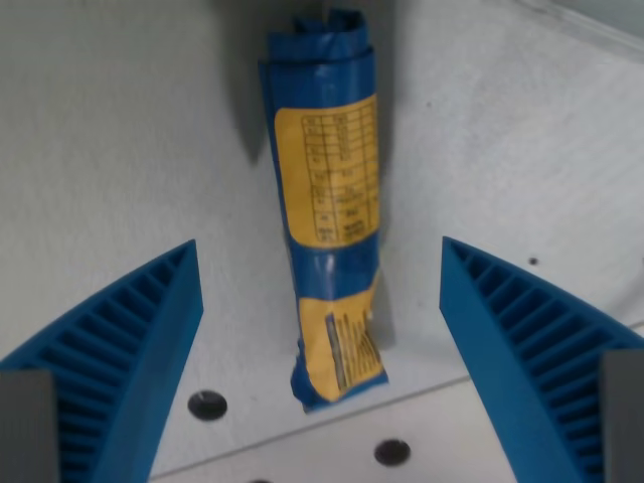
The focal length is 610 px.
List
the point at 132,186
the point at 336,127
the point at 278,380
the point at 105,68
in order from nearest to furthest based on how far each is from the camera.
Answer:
the point at 336,127
the point at 105,68
the point at 132,186
the point at 278,380

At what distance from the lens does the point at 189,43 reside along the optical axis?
8.30 inches

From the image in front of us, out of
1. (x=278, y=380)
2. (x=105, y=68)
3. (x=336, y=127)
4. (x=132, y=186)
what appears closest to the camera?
(x=336, y=127)

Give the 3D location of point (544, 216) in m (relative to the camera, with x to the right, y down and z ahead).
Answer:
(0.089, -0.012, 0.246)

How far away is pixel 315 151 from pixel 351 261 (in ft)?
0.140

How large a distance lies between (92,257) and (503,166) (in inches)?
6.59

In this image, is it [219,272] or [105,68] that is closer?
[105,68]

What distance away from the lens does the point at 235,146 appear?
0.748ft

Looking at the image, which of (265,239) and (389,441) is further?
(389,441)

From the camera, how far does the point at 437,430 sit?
297 mm

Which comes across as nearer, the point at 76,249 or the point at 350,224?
the point at 350,224

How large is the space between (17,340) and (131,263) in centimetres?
6.6

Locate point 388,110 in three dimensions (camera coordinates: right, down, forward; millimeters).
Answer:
(24, -51, 224)

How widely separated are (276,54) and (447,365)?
16.1cm

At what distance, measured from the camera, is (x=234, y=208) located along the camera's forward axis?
24.0 centimetres

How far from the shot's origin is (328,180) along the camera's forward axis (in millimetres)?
201

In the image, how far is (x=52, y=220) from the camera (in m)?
0.240

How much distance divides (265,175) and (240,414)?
12.1 centimetres

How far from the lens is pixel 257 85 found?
0.218 meters

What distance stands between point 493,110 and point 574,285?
88 mm

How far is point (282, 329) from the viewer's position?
0.878 feet

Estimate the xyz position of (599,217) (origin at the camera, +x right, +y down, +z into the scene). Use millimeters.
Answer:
(111, -12, 247)

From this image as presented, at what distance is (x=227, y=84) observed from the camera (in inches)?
8.56
